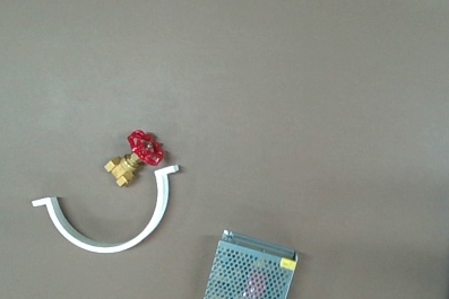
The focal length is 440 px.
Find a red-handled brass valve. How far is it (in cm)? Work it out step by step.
Location: (146, 150)
Edge pixels: (112, 173), (155, 140)
Apparent span = sqrt((155 - 112)^2 + (173 - 140)^2) = 54 px
Physical span ≈ 7.0 cm
Depth = focal length * physical span / apparent span = 440 * 7.0 / 54 = 57.0 cm
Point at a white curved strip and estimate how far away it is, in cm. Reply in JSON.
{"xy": [61, 222], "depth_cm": 57.9}
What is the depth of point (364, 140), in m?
0.55
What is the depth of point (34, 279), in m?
0.61
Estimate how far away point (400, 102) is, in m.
0.54
